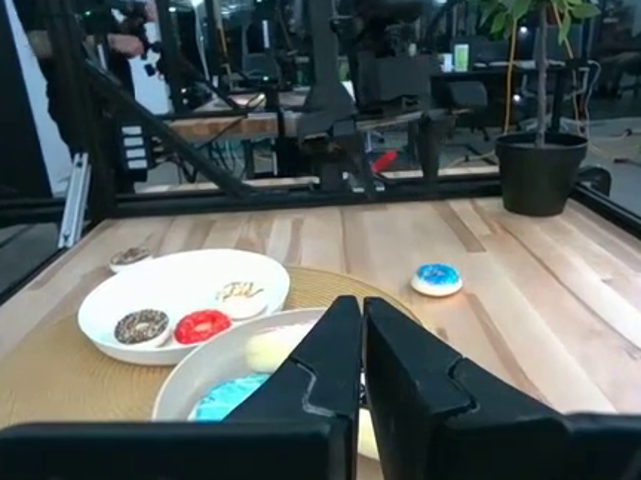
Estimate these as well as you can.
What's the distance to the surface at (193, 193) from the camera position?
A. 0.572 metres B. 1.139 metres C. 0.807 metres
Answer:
C. 0.807 metres
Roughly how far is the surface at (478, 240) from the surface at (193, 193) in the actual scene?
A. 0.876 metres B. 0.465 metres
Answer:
B. 0.465 metres
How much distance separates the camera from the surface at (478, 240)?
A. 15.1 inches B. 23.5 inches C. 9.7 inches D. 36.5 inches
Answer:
B. 23.5 inches
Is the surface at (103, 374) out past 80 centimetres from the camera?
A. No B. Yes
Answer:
A. No
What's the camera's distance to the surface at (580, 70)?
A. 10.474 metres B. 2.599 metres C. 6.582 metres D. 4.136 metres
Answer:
D. 4.136 metres
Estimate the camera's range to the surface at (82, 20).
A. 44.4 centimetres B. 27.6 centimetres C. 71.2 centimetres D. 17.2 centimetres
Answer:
C. 71.2 centimetres
